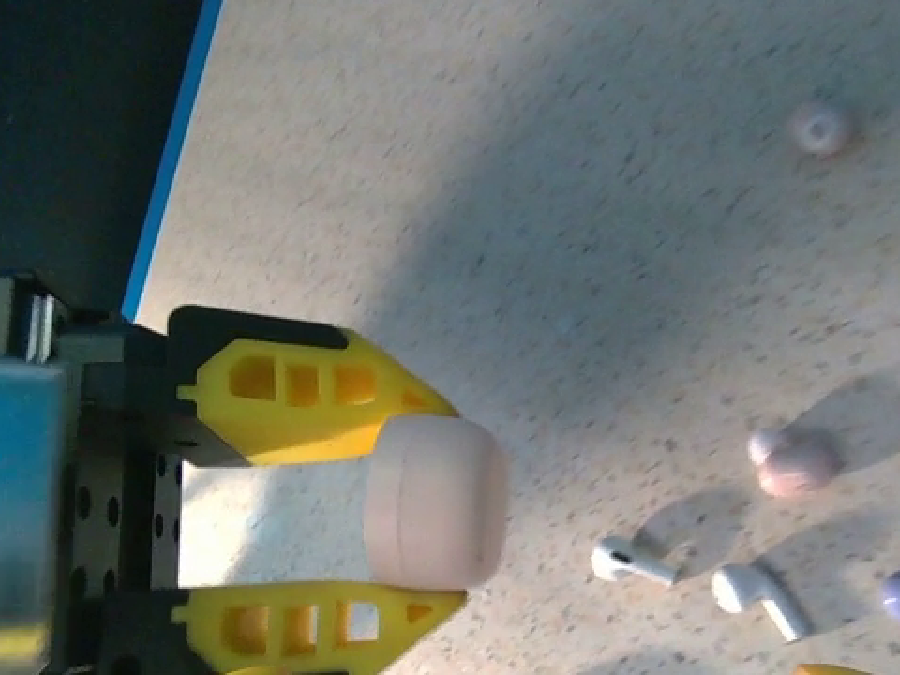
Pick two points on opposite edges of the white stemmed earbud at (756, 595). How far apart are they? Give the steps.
Physical size: about 3.2 cm
Edges: (713, 574), (809, 621)
Apparent size = sqrt((809 - 713)^2 + (621 - 574)^2) = 107 px
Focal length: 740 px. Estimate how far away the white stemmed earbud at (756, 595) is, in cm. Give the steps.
Depth = focal length * physical size / apparent size = 740 * 3.2 / 107 = 22.1 cm
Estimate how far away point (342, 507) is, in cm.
39.2
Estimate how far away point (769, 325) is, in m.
0.246
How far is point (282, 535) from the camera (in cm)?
42.6
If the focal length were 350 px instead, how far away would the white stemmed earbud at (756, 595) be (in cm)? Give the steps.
Depth = focal length * physical size / apparent size = 350 * 3.2 / 107 = 10.5 cm
